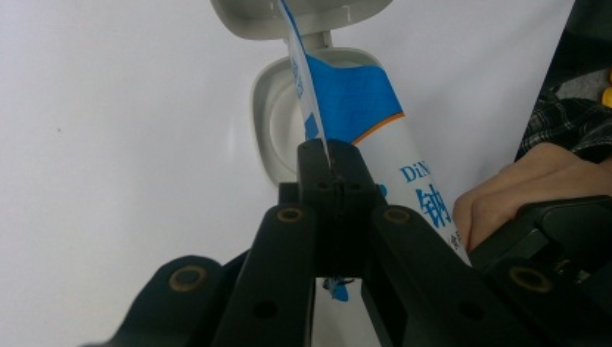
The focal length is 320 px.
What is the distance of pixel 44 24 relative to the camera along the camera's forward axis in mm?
251

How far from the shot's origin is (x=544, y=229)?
135 millimetres

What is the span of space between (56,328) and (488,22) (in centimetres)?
44.8

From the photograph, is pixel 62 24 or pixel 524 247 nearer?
pixel 524 247

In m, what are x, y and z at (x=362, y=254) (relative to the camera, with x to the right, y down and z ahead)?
(0.016, 0.023, 0.090)

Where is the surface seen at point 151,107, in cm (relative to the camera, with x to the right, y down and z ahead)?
(-12.6, -5.4, 25.9)

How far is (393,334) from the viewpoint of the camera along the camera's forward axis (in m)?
0.07

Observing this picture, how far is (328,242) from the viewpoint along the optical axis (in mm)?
90

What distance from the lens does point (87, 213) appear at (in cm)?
26.4

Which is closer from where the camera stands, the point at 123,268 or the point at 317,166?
the point at 317,166

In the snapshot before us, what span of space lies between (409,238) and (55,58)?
1.010ft

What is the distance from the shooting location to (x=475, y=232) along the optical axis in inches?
6.72

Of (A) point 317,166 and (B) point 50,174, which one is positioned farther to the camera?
(B) point 50,174

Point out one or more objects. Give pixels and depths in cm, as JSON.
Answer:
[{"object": "pouch", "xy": [360, 101], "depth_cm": 14.1}, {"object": "pale grey hinged plastic lid", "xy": [303, 16], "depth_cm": 15.1}]

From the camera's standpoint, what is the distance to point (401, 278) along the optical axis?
0.06 metres

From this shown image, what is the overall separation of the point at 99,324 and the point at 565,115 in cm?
53.1

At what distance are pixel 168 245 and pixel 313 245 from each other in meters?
0.24

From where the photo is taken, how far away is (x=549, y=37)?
26.8 cm
